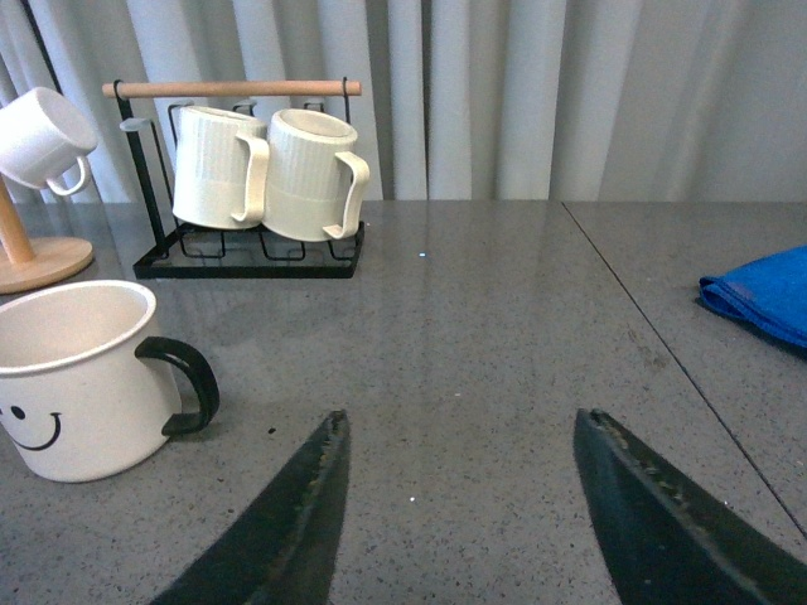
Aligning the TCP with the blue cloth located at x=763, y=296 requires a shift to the right.
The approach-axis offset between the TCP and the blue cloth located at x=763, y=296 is 10.9 inches.
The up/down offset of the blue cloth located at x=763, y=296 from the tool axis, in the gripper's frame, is 4.8 inches down.
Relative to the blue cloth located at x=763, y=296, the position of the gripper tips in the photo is lower.
